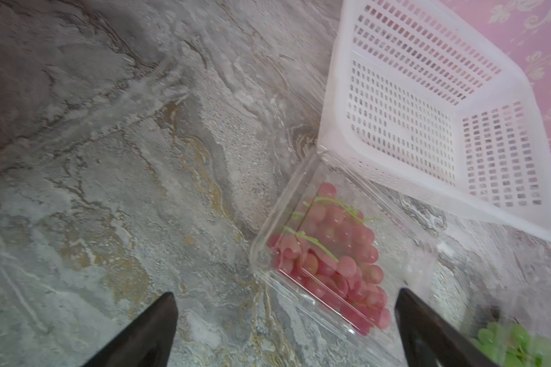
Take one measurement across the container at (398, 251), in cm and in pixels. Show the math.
True size ≈ 18.2 cm
Opposite edges: (310, 317), (395, 206)
Size in the image = √((395 − 310)² + (317 − 206)²) = 140 px
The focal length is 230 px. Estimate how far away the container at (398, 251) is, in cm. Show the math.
Depth = focal length × true size ÷ size in the image = 230 × 18.2 ÷ 140 = 29.9 cm
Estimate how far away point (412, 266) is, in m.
0.314
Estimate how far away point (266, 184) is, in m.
0.264
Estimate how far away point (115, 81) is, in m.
0.230
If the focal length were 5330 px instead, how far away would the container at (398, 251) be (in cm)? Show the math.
Depth = focal length × true size ÷ size in the image = 5330 × 18.2 ÷ 140 = 692.9 cm
